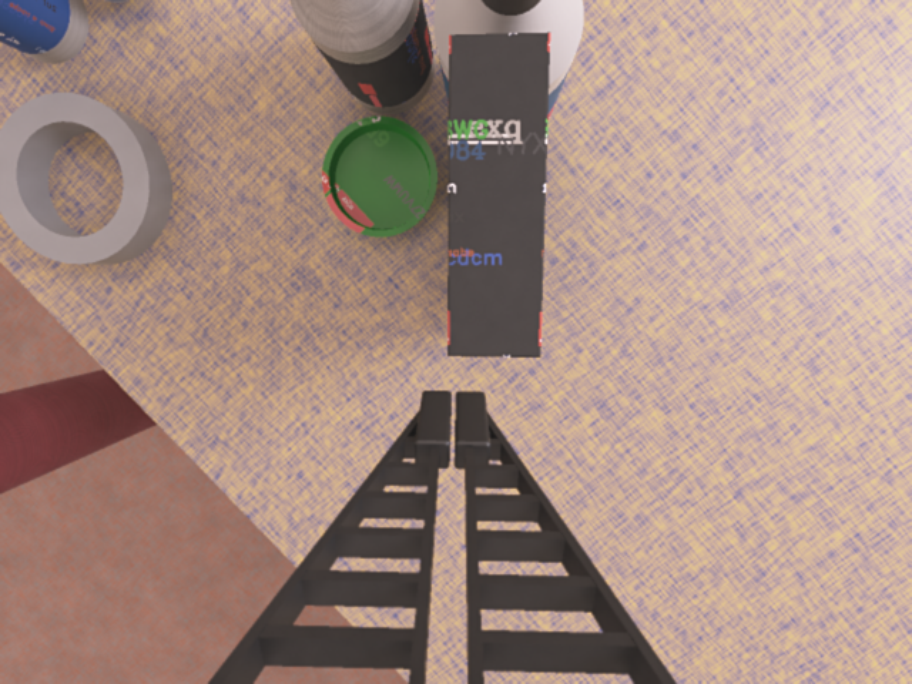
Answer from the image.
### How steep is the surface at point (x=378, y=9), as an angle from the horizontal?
approx. 54°

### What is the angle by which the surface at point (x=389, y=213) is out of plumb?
approx. 90°

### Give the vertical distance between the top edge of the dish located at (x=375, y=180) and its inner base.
approx. 0.009 metres

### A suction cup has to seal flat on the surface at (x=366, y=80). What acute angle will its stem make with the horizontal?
approx. 0°

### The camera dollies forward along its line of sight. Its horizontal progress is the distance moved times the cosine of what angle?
approx. 82°

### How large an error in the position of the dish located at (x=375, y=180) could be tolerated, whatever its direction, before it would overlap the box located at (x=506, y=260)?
approx. 0.019 metres

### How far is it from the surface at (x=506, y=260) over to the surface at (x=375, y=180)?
approx. 0.197 metres

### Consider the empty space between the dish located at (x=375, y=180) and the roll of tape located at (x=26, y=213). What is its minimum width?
approx. 0.114 metres

